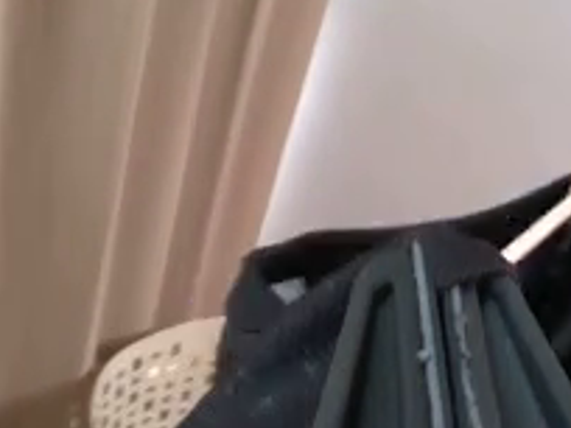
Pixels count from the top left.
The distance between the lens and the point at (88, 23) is 0.92 metres.
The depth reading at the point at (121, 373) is 1.26 metres.
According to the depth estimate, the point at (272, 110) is 1.52 metres from the camera.
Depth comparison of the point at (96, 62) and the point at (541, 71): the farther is the point at (541, 71).
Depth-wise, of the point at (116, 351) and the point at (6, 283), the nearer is the point at (6, 283).
